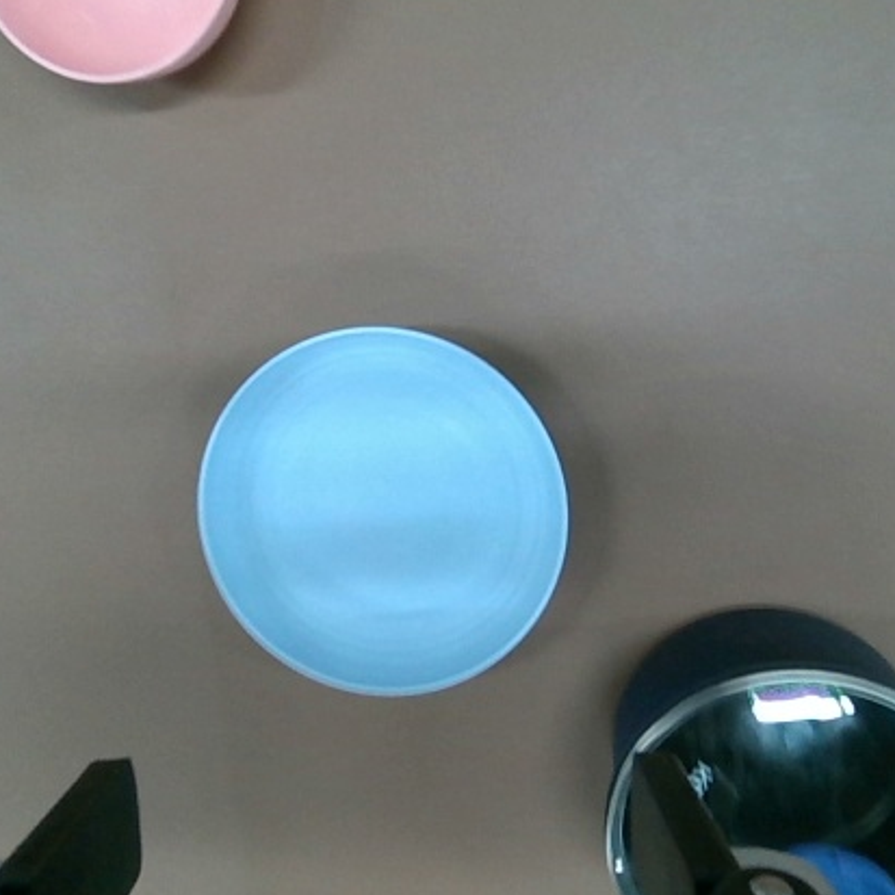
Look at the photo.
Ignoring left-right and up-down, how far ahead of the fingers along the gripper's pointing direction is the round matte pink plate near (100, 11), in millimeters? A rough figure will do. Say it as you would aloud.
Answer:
three hundred four millimetres
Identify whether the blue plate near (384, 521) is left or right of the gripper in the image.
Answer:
left
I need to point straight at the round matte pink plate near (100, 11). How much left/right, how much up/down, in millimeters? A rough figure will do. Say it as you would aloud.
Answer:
left by one hundred sixty-four millimetres / up by two hundred sixty-three millimetres
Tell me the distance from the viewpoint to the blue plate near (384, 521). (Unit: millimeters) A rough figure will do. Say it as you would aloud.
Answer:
four hundred sixty-nine millimetres
